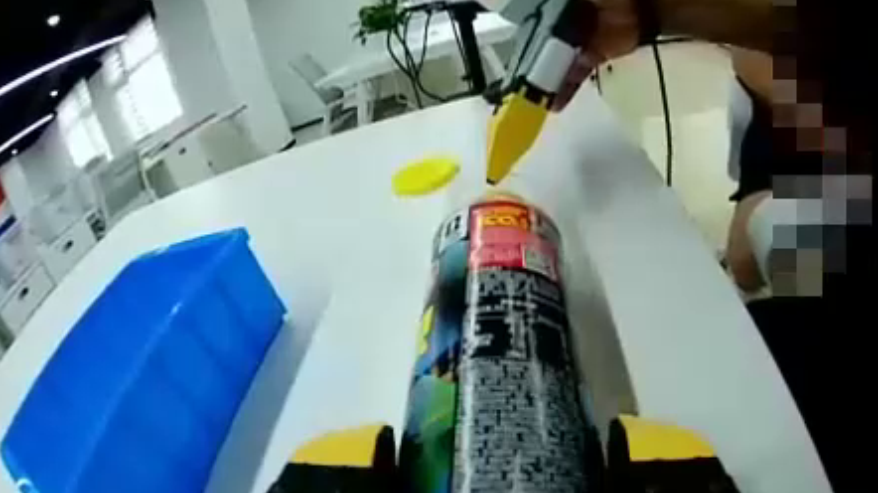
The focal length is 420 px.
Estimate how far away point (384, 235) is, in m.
0.34
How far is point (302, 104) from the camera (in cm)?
445.0
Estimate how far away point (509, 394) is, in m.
0.10
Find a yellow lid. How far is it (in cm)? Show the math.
Position in the image: (432, 173)
Edges: (394, 186), (458, 165)
Apparent span = √((458 − 394)² + (186 − 165)²) = 67 px
True span ≈ 6.9 cm
Depth = focal length × true span / apparent span = 420 × 6.9 / 67 = 43.3 cm
